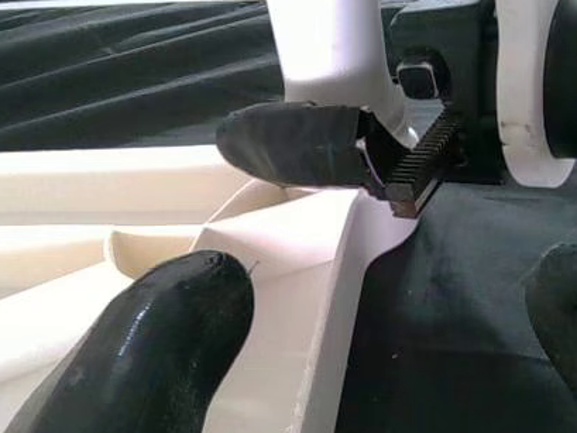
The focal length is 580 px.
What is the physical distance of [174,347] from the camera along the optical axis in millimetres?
71

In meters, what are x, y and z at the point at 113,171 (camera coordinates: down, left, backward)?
(-0.018, 0.070, -0.241)

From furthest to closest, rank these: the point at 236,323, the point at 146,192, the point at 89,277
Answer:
the point at 146,192 > the point at 89,277 > the point at 236,323

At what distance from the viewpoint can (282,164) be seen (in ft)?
0.556

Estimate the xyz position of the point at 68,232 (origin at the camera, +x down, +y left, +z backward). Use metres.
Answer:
(0.006, 0.075, -0.206)

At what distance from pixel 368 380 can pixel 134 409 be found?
131mm

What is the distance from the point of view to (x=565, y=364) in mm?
84

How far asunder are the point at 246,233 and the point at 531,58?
96 millimetres

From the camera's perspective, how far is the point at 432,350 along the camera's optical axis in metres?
0.185

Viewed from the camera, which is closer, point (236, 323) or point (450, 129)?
point (236, 323)

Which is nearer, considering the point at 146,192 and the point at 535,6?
the point at 535,6

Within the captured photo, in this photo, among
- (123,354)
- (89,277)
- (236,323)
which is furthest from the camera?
(89,277)

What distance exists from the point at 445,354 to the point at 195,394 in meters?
0.128

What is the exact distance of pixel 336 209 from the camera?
181 mm

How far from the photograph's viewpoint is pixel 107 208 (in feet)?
0.826

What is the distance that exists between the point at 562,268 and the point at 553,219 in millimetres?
152

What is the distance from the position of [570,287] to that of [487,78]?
0.080 metres

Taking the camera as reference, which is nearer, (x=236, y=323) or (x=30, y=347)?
(x=236, y=323)

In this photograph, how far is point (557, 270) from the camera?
0.285 feet

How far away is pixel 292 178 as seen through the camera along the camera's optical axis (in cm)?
17.0

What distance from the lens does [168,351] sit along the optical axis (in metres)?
0.070

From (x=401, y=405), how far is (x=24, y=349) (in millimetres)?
115

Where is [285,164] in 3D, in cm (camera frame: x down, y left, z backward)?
(-1.5, 0.0, -16.9)
